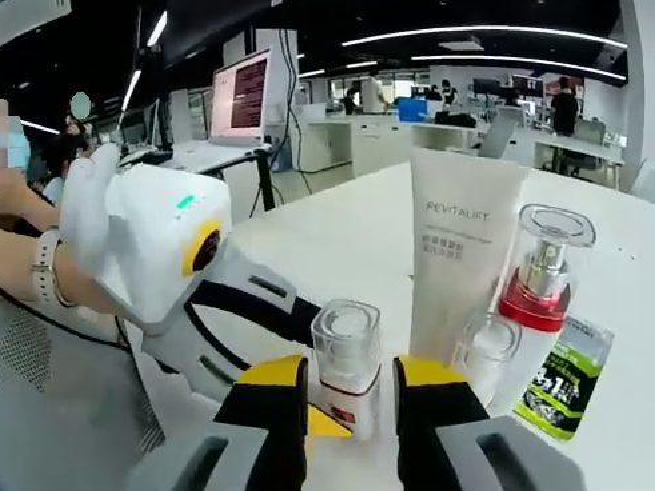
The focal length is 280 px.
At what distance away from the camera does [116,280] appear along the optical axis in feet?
0.326

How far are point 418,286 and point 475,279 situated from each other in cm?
3.7

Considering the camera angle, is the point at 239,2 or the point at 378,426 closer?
the point at 378,426

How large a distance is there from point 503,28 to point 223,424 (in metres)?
5.254

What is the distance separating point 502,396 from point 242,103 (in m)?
0.758

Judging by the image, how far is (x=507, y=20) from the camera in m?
2.601

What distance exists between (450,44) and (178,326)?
589.0 centimetres

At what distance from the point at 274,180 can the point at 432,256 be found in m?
3.660

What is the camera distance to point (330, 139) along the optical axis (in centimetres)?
366.5

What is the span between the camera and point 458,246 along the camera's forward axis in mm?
129

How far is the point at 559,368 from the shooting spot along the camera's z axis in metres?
0.174

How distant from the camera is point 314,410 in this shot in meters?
0.146

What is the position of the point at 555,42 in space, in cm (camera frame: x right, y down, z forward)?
(378.7, -345.1, 261.3)

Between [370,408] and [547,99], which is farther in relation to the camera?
[547,99]

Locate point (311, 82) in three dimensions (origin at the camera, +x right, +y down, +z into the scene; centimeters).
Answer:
(-36.4, -312.7, 478.4)

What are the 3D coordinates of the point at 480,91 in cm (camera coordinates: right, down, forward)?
(270.1, -276.1, 396.1)

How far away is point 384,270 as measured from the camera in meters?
0.370

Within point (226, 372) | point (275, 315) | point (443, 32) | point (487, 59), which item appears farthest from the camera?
point (487, 59)

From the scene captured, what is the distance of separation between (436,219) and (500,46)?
591.4cm

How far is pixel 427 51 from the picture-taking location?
431.9 centimetres

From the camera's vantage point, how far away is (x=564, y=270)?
0.305ft

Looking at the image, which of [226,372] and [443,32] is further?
[443,32]

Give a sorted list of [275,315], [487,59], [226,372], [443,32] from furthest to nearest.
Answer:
[487,59] → [443,32] → [275,315] → [226,372]
